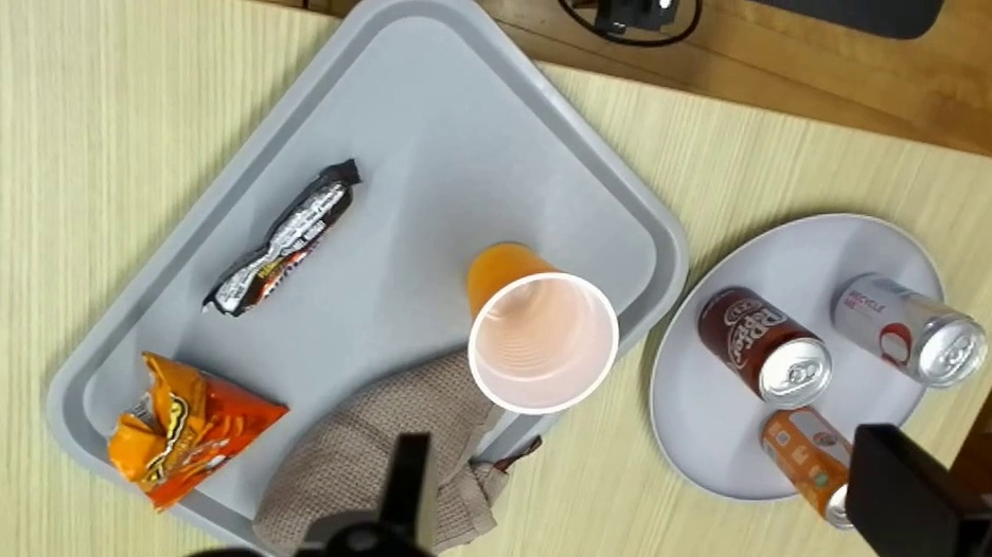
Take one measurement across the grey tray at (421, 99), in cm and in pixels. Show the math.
True size: about 41.1 cm
Opposite edges: (200, 526), (563, 97)
Size in pixels = sqrt((563 - 200)^2 + (526 - 97)^2) = 562 px
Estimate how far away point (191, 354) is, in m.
0.547
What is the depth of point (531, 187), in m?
0.543
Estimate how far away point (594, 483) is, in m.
0.673
